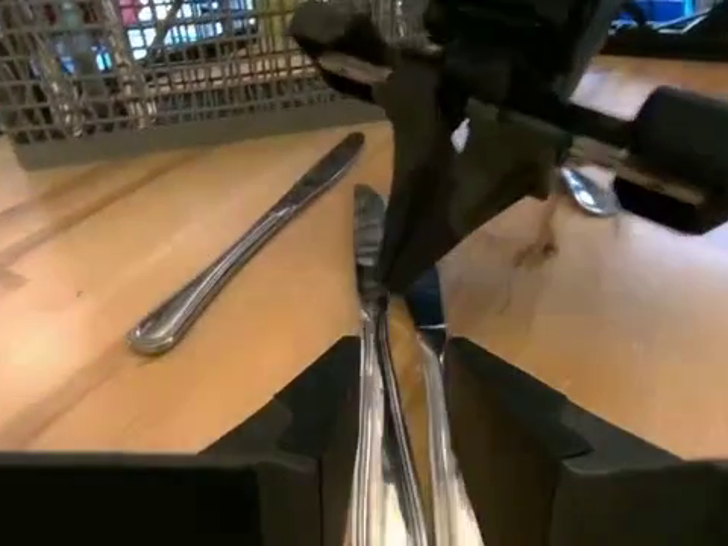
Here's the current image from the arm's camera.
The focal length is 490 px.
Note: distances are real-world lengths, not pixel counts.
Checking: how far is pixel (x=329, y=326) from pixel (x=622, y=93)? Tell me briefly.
The estimated distance from pixel (x=622, y=93) to pixel (x=329, y=326) is 14.8 inches.
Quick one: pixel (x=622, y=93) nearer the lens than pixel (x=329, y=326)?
no
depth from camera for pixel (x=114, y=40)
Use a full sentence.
In this image, the depth of pixel (x=114, y=40) is roughly 12.3 inches.
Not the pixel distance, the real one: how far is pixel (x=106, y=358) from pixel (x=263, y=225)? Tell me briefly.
From pixel (x=106, y=358) to pixel (x=263, y=225) it is 4.1 inches.
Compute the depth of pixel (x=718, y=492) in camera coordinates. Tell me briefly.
Measured from the camera, pixel (x=718, y=492) is 1.4 inches away.
